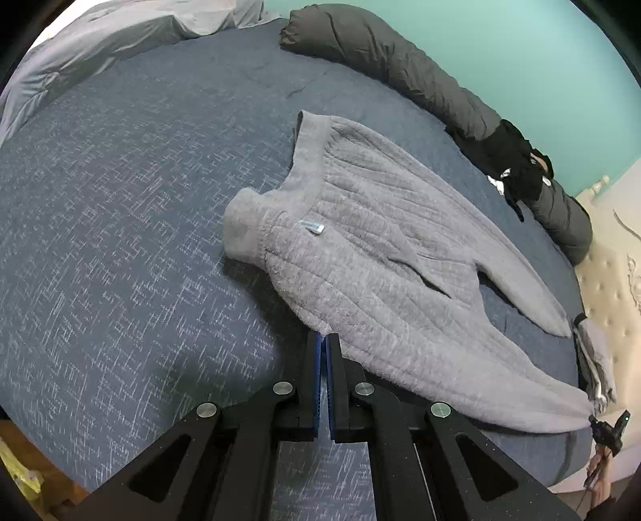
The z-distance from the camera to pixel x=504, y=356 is 11.2 inches.
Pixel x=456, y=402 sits 7.4 inches from the camera.
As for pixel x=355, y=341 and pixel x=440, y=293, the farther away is pixel x=440, y=293.
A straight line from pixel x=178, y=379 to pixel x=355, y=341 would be 5.2 inches long.
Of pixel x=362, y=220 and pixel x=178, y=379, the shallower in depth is pixel x=178, y=379.
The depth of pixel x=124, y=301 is 5.8 inches.
